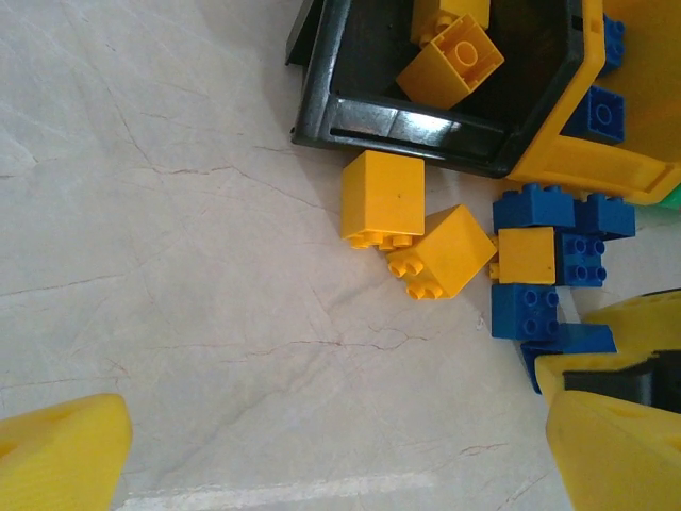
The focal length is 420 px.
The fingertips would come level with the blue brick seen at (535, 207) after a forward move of 14.9 centimeters.
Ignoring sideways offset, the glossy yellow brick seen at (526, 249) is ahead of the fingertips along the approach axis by 14.4 centimeters.
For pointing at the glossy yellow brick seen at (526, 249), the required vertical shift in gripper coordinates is down.
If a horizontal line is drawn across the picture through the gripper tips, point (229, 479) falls below it.
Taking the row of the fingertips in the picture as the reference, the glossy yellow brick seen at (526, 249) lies above it.
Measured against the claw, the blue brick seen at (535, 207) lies right.
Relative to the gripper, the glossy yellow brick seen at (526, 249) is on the right.
